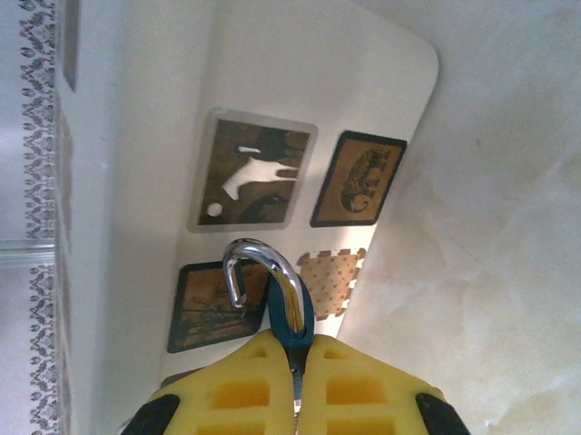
Q1. From this vantage point, how far off is the padlock at <292, 319>?
A) 8.6 cm B) 12.2 cm C) 6.1 cm D) 17.2 cm
A1. A

Q2. Could you estimate how far the cream box at <300, 82> is from the camera?
A) 3.3 cm B) 33.3 cm C) 7.1 cm D) 15.4 cm
A2. C

Q3. What's the range from the camera to the spot at pixel <17, 71>?
A) 44.9 cm B) 185.1 cm C) 91.2 cm
A3. A

Q4. How far is the spot at pixel <498, 74> from me, looking through this camera?
A) 3.0 cm B) 8.9 cm C) 15.3 cm D) 5.1 cm
A4. B

Q5. Is the silvery shackle at <264, 251> less than 17 cm away from where the picture was taken?
A) Yes B) No
A5. A

Q6. I'd like to know which is nearer the camera: the spot at pixel <53, 46> or the spot at pixel <557, 304>.
A) the spot at pixel <557, 304> B) the spot at pixel <53, 46>
A6. A

